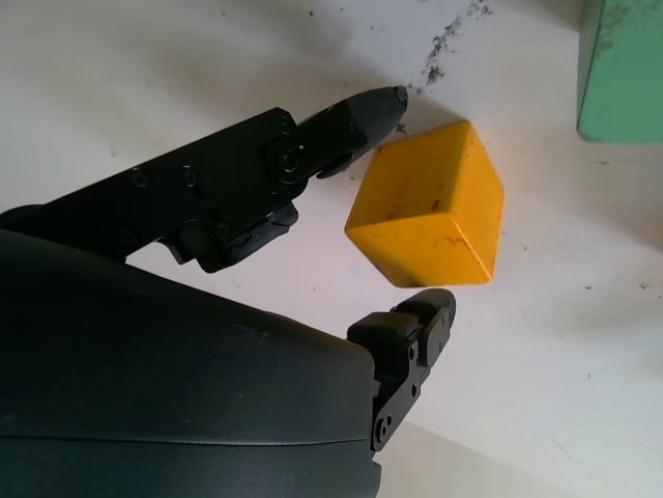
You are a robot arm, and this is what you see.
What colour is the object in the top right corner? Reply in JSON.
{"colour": "green"}
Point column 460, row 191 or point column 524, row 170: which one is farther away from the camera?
point column 524, row 170
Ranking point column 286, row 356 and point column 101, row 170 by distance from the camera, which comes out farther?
point column 101, row 170
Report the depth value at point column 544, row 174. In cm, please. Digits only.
17.1
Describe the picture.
A black robot gripper has its two fingers on either side of a yellow-orange block on a scuffed white surface, with part of a green block at the top right.
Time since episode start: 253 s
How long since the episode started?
It has been 253 seconds since the episode started.
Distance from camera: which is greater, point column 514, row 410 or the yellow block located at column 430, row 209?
point column 514, row 410
